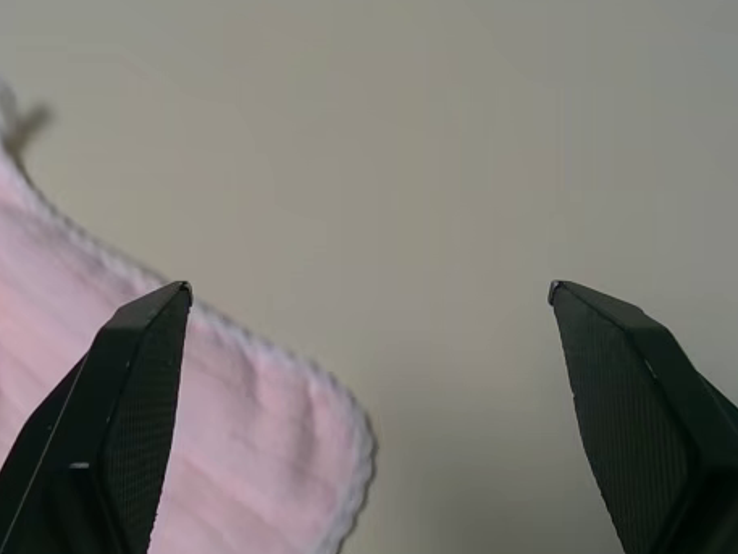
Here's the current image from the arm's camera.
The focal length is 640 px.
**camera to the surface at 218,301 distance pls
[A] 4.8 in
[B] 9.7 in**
[B]

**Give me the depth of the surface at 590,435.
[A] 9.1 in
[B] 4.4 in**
[B]

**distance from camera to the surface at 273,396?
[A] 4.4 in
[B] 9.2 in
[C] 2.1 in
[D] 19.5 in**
[B]

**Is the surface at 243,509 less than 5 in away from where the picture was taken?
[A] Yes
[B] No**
[B]

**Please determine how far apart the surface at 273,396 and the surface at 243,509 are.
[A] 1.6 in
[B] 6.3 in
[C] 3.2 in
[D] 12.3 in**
[A]

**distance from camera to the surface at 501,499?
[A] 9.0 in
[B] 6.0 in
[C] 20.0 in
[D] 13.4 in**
[A]

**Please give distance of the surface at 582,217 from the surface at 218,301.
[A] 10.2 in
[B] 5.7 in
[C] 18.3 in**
[B]

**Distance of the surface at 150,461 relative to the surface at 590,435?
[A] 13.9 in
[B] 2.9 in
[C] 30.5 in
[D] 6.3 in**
[B]

